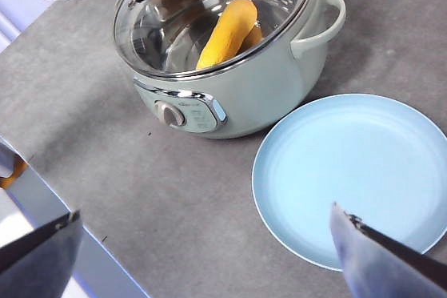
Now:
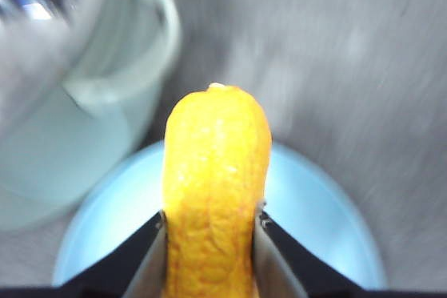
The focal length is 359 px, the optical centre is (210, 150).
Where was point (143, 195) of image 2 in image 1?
[305, 129]
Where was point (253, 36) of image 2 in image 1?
[386, 49]
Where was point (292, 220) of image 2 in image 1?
[404, 148]
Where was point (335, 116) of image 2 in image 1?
[442, 94]
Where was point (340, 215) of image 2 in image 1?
[438, 143]
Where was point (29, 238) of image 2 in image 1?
[234, 149]
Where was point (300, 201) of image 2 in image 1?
[410, 137]
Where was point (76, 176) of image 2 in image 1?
[275, 102]
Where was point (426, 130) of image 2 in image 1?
out of view
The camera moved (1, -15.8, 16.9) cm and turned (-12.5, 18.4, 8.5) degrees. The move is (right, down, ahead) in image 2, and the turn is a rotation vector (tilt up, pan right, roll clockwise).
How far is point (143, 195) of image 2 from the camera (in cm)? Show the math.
Match in image 1: (305, 129)
Lens distortion: small
With the camera's turn undone = (305, 129) rotated by (12.5, -18.4, -8.5) degrees = (179, 44)
Parallax in y = 44 - 195 = -151 px
Pixels from centre = 44 - 150 = -106 px
Depth = (focal length · move down - pixels from centre · move ahead) / parallax = (359 · (-15.8) - (-106) · 16.9) / (-151) = (-5672.2 - (-1791.4)) / (-151) = -3880.8 / (-151) = 25.7 cm
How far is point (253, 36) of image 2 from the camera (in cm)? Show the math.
Match in image 1: (386, 49)
Lens distortion: small
With the camera's turn undone = (386, 49) rotated by (12.5, -18.4, -8.5) degrees = (246, -46)
Parallax in y = -46 - 36 = -82 px
Pixels from centre = -46 - 150 = -196 px
Depth = (focal length · move down - pixels from centre · move ahead) / parallax = (359 · (-15.8) - (-196) · 16.9) / (-82) = (-5672.2 - (-3312.4)) / (-82) = -2359.8 / (-82) = 28.8 cm
